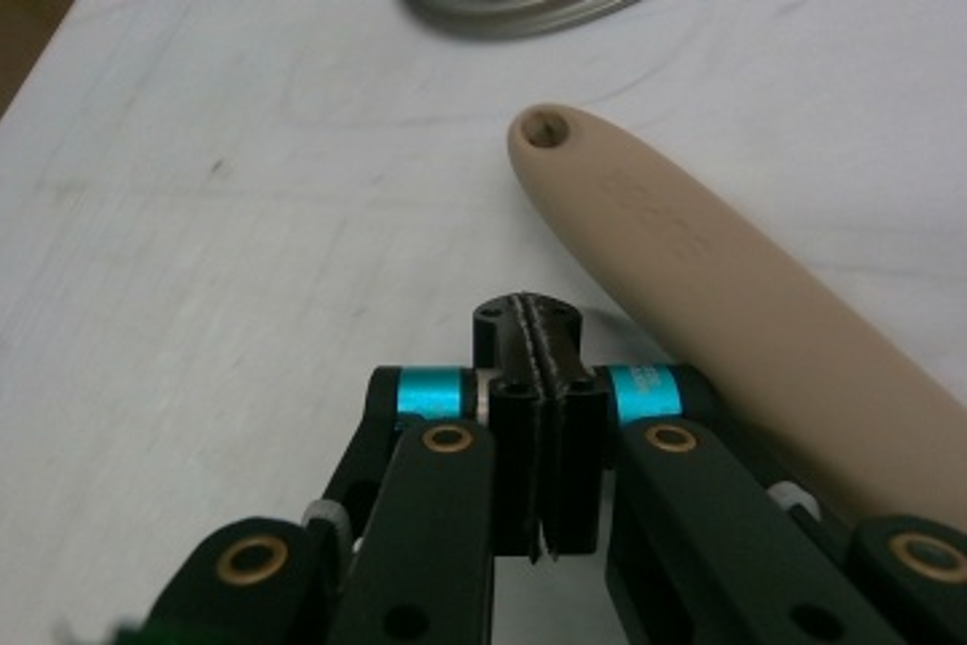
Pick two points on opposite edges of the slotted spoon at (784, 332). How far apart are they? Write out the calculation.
Real size: about 1.9 cm
Opposite edges: (728, 397), (823, 288)
Size in pixels = sqrt((823 - 728)^2 + (397 - 288)^2) = 145 px
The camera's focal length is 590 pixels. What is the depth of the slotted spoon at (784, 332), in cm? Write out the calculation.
Depth = focal length * real size / size in pixels = 590 * 1.9 / 145 = 7.7 cm
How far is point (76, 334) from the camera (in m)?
0.22
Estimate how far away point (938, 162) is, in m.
0.09
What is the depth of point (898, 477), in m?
0.06
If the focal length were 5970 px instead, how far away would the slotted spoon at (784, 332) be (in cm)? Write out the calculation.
Depth = focal length * real size / size in pixels = 5970 * 1.9 / 145 = 78.2 cm
